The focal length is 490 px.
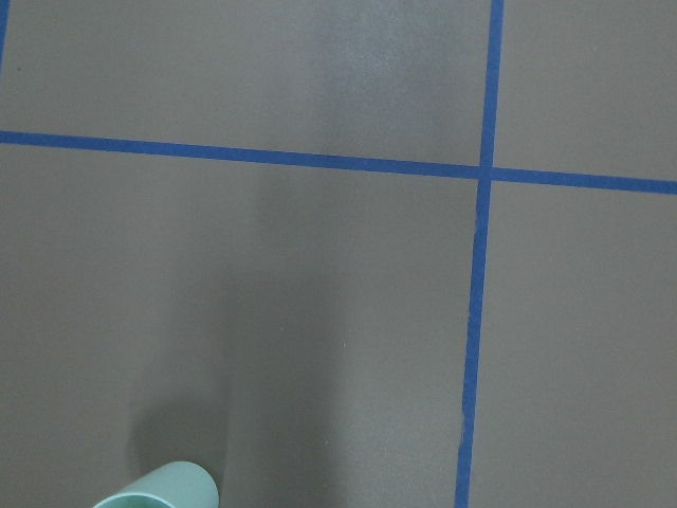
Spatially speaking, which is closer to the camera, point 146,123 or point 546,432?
point 546,432

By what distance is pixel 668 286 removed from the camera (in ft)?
1.204

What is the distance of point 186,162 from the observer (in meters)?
0.387

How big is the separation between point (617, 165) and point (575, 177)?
1.29 inches

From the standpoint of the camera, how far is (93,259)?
38.4 cm

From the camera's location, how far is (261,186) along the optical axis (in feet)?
1.257

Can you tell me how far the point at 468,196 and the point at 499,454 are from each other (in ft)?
0.643

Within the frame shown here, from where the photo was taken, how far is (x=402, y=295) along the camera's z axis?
37.4 cm

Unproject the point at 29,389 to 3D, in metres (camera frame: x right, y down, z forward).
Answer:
(-0.242, 0.108, 0.380)

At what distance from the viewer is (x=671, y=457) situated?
0.360 meters

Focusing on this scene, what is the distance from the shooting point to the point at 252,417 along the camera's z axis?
0.372m

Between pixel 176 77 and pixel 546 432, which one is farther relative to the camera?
pixel 176 77

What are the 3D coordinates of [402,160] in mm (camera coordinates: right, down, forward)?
(50, -72, 380)

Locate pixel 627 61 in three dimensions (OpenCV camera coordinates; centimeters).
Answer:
(22.5, -14.8, 37.8)

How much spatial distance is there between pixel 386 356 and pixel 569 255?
0.159 meters

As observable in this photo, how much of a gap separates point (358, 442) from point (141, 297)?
20.1 centimetres

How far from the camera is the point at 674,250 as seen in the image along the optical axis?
36.8cm

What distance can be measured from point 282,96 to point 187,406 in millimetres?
253

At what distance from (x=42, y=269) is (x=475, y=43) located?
0.385m

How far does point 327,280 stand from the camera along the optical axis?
377 mm
